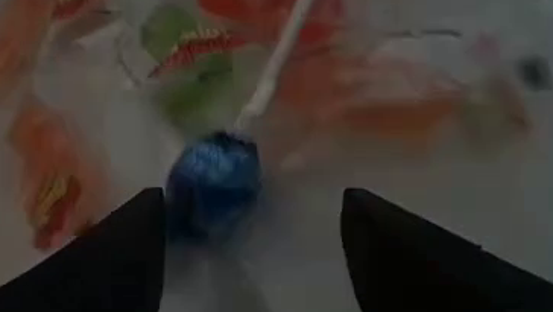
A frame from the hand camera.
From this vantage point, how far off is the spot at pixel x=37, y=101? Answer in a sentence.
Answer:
The camera is separated from the spot at pixel x=37, y=101 by 154 mm.
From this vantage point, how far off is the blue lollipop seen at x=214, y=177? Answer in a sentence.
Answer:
The camera is separated from the blue lollipop seen at x=214, y=177 by 114 mm.
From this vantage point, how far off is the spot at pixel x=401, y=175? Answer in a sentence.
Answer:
The camera is separated from the spot at pixel x=401, y=175 by 122 mm.
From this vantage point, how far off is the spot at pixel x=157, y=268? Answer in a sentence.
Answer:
The camera is separated from the spot at pixel x=157, y=268 by 92 mm.
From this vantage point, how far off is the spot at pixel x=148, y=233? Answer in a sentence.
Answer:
The camera is separated from the spot at pixel x=148, y=233 by 83 mm.
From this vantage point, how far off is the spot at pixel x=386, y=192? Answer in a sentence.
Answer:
The camera is separated from the spot at pixel x=386, y=192 by 122 mm.
